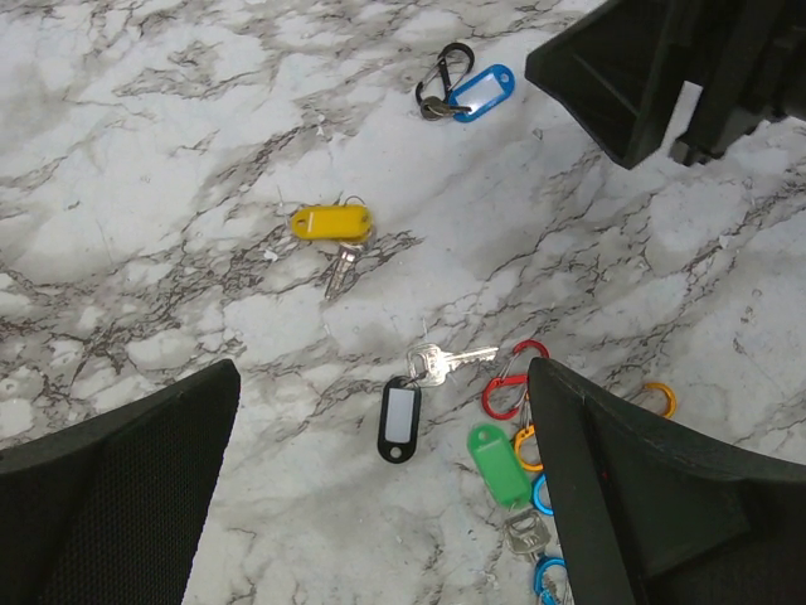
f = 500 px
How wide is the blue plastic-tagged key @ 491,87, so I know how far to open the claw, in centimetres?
Roughly 2 cm.
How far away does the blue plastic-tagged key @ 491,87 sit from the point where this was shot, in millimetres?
319 mm, roughly.
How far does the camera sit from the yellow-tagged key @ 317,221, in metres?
The camera is 0.30 m from the yellow-tagged key @ 317,221.
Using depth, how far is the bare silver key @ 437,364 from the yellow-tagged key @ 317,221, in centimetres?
Just about 11 cm.
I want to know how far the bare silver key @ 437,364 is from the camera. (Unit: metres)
It's 0.29 m away.
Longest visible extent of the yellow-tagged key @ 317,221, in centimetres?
close to 5 cm
